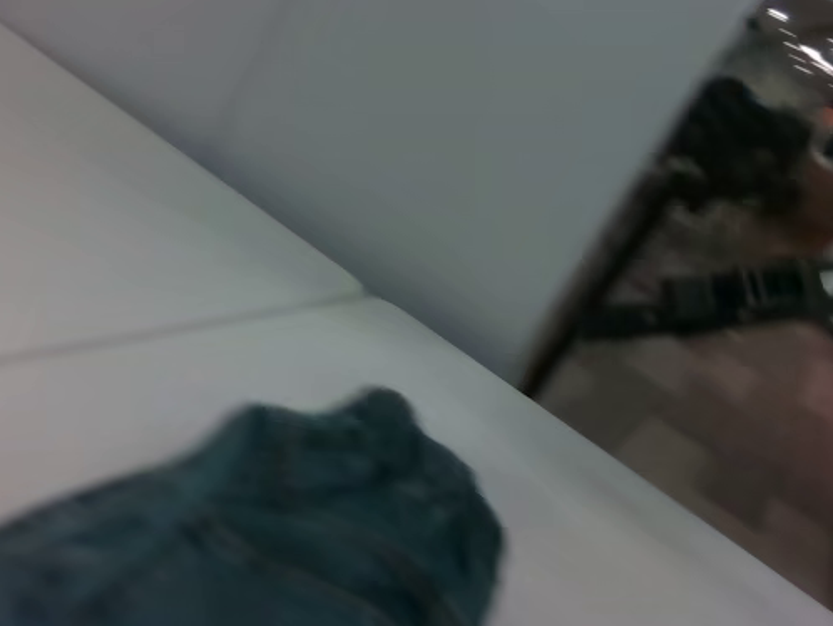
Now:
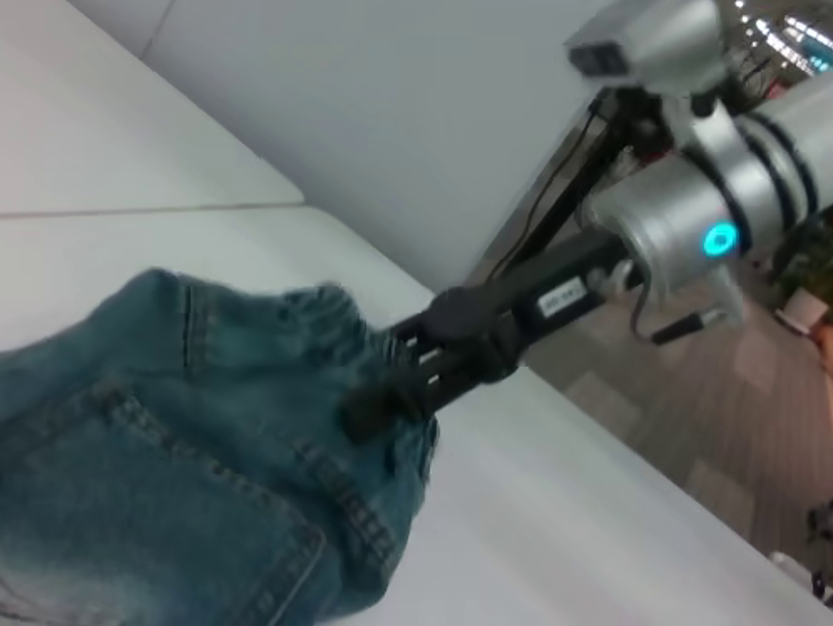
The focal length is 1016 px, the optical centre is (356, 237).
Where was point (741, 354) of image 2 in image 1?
[810, 386]
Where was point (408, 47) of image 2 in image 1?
[455, 138]
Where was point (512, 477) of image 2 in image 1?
[583, 568]
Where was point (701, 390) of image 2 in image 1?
[770, 427]
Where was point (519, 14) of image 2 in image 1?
[560, 102]
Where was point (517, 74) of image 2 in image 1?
[562, 159]
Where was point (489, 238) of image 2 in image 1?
[545, 317]
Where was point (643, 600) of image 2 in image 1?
out of view
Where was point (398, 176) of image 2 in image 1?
[453, 261]
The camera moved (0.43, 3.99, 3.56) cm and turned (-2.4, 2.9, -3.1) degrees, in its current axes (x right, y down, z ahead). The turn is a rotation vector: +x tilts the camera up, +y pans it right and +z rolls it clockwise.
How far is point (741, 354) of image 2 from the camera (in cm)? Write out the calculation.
Match in image 1: (810, 386)
Lens distortion: small
With the camera's turn undone = (810, 386) rotated by (2.4, -2.9, 3.1) degrees = (740, 362)
Parallax in y = 362 - 354 = 8 px, too small to triangulate
Depth ≈ 448.6 cm
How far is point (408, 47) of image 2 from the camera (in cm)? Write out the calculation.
Match in image 1: (455, 138)
Lens distortion: small
With the camera's turn undone = (455, 138) rotated by (2.4, -2.9, 3.1) degrees = (410, 99)
Parallax in y = 99 - 47 = 52 px
Pixels from centre = 99 - 237 = -138 px
Depth = (focal length · move down - pixels from centre · move ahead) / parallax = (1016 · 3.99 - (-138) · 3.56) / 52 = (4053.84 - (-491.28)) / 52 = 4545.12 / 52 = 87.4 cm
